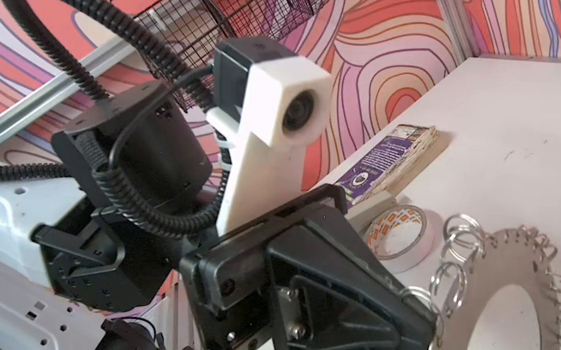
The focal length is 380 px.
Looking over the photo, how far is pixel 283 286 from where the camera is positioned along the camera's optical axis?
0.179 meters

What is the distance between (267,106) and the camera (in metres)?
0.157

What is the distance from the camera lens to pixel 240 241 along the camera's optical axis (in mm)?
182

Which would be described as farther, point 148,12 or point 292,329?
point 148,12

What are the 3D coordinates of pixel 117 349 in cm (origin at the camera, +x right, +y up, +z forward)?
(-16.9, -17.8, 45.1)

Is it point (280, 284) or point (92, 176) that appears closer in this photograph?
point (280, 284)

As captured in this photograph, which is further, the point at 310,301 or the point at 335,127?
the point at 335,127

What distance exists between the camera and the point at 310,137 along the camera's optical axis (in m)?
0.174

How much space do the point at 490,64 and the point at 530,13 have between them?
0.110 metres

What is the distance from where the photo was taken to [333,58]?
2.456 feet

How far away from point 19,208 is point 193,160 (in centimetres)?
14.1

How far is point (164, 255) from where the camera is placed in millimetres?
281

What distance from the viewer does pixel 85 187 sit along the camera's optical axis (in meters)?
0.241

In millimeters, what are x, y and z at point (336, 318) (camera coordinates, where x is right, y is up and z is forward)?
(29, -68, 189)

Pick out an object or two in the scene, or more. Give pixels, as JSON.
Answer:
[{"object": "keyring", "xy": [503, 266]}]

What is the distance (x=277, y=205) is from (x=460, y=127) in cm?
49.7

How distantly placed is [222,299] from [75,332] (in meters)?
0.335

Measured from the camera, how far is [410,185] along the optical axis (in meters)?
0.559
